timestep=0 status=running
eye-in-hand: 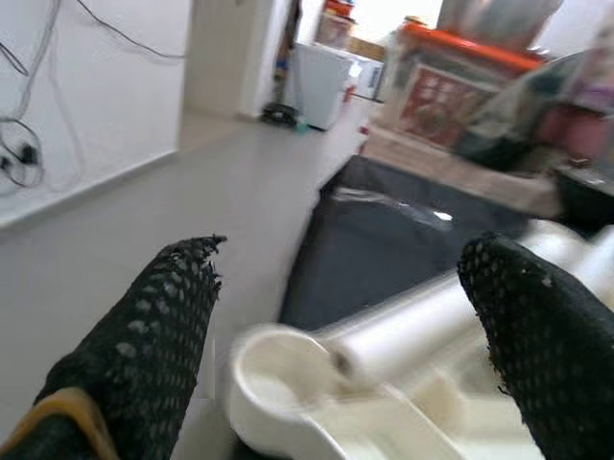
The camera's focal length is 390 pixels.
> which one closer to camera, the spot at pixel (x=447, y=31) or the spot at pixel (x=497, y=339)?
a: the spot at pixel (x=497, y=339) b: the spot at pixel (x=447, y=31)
a
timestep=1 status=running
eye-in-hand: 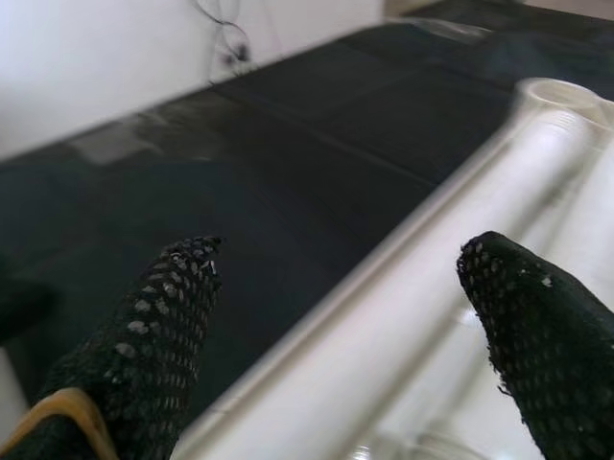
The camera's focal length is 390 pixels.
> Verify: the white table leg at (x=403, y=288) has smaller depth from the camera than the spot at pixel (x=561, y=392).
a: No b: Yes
a
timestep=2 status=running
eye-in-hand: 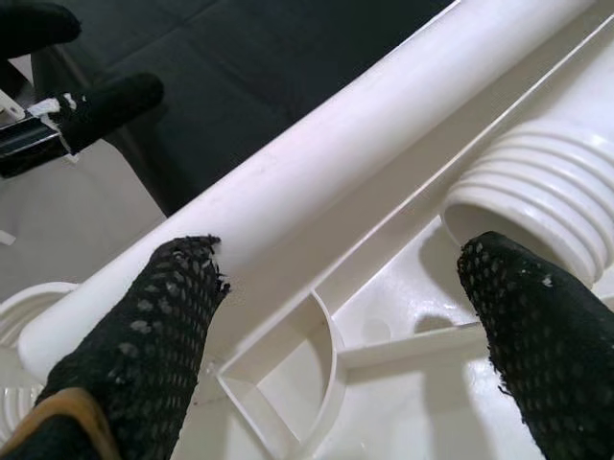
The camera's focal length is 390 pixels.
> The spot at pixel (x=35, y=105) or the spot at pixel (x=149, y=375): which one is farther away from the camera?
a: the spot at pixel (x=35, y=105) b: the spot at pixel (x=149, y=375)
a
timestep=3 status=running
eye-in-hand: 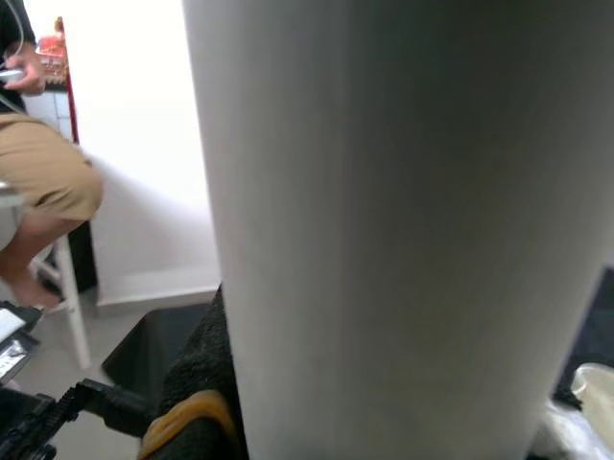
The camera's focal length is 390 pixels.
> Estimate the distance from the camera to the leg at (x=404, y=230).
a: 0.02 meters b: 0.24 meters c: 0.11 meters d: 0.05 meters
d
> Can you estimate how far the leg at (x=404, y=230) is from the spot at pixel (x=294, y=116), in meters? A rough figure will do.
0.02 meters.
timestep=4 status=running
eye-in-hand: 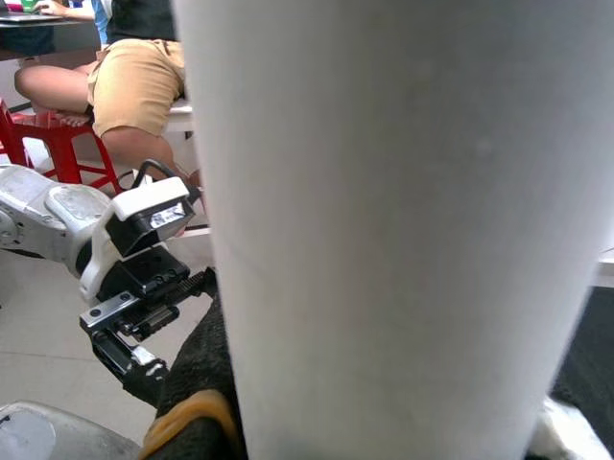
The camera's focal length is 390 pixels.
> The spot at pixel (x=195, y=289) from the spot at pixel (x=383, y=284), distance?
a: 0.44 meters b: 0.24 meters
b
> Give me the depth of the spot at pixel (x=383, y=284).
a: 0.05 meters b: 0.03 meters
a
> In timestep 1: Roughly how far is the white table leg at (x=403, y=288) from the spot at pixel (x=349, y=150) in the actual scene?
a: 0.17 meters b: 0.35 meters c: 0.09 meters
a
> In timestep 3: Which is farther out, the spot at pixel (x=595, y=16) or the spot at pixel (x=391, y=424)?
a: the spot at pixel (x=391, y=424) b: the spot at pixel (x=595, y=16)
a
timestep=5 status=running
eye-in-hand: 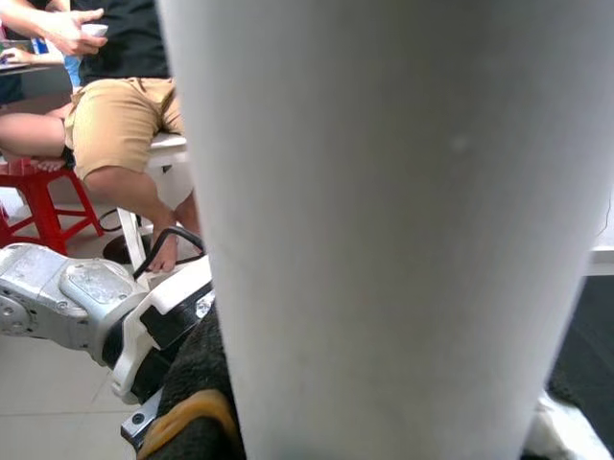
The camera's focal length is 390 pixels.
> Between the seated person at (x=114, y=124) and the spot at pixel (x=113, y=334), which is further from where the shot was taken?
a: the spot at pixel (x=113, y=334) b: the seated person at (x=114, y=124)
b
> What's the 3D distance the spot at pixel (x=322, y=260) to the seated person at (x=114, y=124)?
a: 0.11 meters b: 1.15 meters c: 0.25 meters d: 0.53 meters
b
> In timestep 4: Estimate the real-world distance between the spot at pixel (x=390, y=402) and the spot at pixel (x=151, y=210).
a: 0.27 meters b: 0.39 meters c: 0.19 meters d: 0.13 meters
c
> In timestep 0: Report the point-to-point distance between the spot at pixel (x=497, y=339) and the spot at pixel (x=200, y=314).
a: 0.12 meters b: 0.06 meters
b
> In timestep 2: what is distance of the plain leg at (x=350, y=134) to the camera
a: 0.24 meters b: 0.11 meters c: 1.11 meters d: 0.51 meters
b
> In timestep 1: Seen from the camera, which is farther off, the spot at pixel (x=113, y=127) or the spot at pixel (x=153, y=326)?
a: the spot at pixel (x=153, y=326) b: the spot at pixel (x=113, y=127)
b
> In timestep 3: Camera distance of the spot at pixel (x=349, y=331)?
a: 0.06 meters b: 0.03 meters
a
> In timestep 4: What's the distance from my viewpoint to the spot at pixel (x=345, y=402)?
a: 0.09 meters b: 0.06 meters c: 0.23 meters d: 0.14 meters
b
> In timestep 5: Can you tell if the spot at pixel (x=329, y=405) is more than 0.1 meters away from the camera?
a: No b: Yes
a
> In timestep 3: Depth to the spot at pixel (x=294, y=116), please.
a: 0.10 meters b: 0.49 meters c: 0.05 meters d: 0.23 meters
c
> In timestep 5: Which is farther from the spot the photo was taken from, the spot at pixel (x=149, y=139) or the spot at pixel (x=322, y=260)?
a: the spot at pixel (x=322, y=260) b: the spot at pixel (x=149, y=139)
b
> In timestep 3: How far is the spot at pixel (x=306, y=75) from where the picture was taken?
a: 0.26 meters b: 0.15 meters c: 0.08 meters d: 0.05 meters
d
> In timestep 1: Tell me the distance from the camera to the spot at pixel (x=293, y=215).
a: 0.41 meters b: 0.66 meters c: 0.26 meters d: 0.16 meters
c
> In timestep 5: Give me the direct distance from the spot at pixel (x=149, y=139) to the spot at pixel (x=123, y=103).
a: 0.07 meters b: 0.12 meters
b
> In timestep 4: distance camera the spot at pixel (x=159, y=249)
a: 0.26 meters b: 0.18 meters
a
